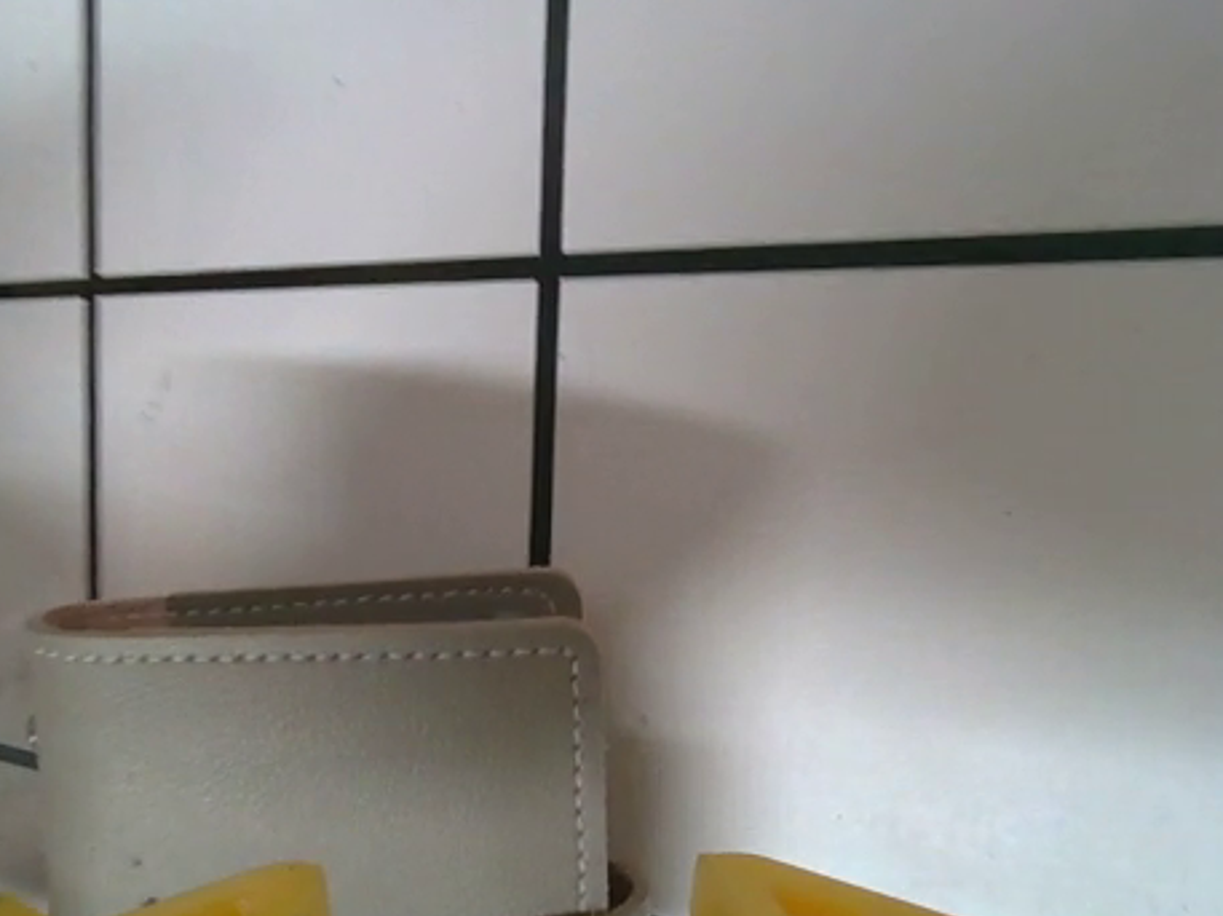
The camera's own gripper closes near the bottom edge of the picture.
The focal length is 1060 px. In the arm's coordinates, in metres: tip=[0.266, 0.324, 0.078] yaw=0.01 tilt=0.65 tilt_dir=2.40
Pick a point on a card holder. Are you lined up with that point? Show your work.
Card holder: pixel (400, 732)
Spot straight below the gripper: (737, 740)
Error right in the image ≈ -0.028 m
Error up in the image ≈ 0.008 m
Image right, in the arm's axes = (cos(yaw), sin(yaw)) = (cos(0.01), sin(0.01)) = (1.000, 0.010)
Image up, in the arm's axes = (-sin(yaw), cos(yaw)) = (-0.010, 1.000)
Move = error right × image right + error up × image up = -0.028 × (1.000, 0.010) + 0.008 × (-0.010, 1.000) = (-0.028, 0.008) m
New position = tip + move = (0.266, 0.324) + (-0.028, 0.008) = (0.238, 0.332) m
Distance to move = √((-0.028)² + 0.008²) = 0.029 m
Lined up (within 0.02 m)? 0.029 ≥ 0.02, so no
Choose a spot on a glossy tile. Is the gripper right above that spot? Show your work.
Glossy tile: pixel (322, 36)
Spot straight below the gripper: (737, 740)
Error right in the image ≈ -0.068 m
Error up in the image ≈ 0.114 m
Image right, in the arm's axes = (cos(yaw), sin(yaw)) = (cos(0.01), sin(0.01)) = (1.000, 0.010)
Image up, in the arm's axes = (-sin(yaw), cos(yaw)) = (-0.010, 1.000)
Move = error right × image right + error up × image up = -0.068 × (1.000, 0.010) + 0.114 × (-0.010, 1.000) = (-0.069, 0.113) m
New position = tip + move = (0.266, 0.324) + (-0.069, 0.113) = (0.197, 0.437) m
Distance to move = √((-0.069)² + 0.113²) = 0.132 m
Lined up (within 0.02 m)? 0.132 ≥ 0.02, so no
